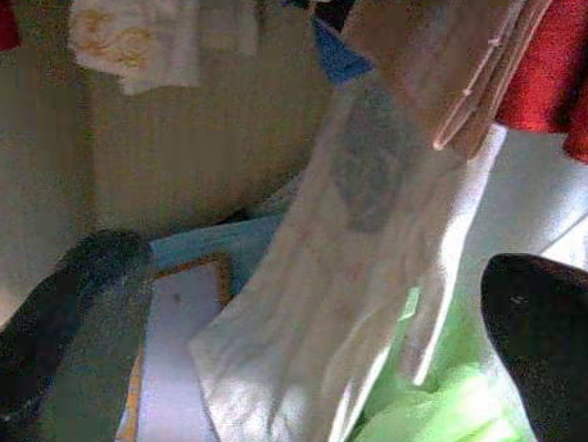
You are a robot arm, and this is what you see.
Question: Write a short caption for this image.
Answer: A gripper reaches in among hanging clothes and fabrics of various colours.

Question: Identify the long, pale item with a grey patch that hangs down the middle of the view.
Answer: It is a piece of cream fabric, possibly a garment.

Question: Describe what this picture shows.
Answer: Fabrics in cream, brown, red and other colours hang inside what looks like a closet or cabinet, above a pale panel with an orange-brown edge and some bright green material, with dark gripper fingers at the left and right edges.

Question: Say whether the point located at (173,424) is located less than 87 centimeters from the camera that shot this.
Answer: Yes.

